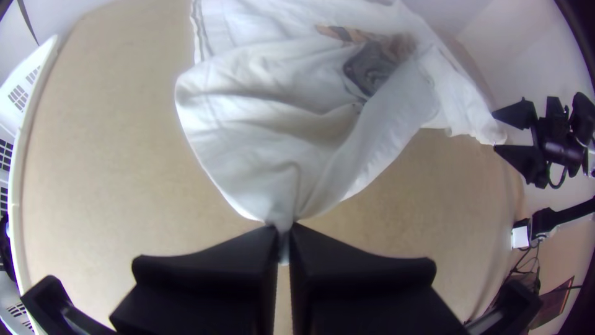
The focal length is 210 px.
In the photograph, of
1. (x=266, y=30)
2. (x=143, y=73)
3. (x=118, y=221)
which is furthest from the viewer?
(x=266, y=30)

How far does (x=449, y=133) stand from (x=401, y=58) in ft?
0.482

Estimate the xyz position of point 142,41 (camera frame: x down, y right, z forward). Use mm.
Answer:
(-173, -187, 200)

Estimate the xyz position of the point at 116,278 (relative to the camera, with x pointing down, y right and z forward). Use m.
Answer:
(0.096, -0.149, 0.131)

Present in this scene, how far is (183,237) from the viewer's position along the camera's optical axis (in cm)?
15.8

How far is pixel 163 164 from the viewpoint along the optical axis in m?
0.170

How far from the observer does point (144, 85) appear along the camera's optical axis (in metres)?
0.185

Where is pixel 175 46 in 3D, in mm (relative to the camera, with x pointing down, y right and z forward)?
(-155, -132, 207)

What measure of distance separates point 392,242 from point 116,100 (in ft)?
1.110

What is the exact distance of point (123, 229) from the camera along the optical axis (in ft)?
0.479

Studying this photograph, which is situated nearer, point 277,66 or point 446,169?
point 277,66

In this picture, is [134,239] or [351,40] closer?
[134,239]

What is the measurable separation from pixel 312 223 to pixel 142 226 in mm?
151

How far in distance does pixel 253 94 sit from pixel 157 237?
0.159m

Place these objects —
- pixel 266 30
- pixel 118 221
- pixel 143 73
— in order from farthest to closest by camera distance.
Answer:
pixel 266 30, pixel 143 73, pixel 118 221

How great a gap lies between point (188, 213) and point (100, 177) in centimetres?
10.3

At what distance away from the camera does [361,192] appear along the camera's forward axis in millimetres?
205

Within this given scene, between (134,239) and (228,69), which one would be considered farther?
(228,69)

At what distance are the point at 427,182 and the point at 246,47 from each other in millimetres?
271

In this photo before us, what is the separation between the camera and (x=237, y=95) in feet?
0.625

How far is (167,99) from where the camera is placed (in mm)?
187

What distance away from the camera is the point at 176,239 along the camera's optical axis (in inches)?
6.16

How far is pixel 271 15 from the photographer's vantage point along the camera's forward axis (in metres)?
0.245
